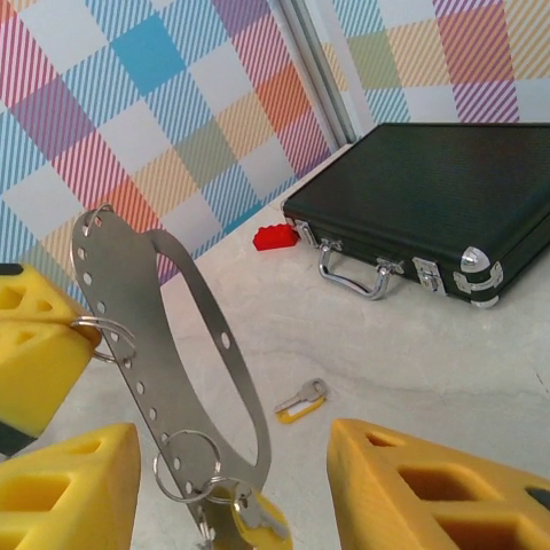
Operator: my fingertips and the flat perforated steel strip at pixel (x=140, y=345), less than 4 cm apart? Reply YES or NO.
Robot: NO
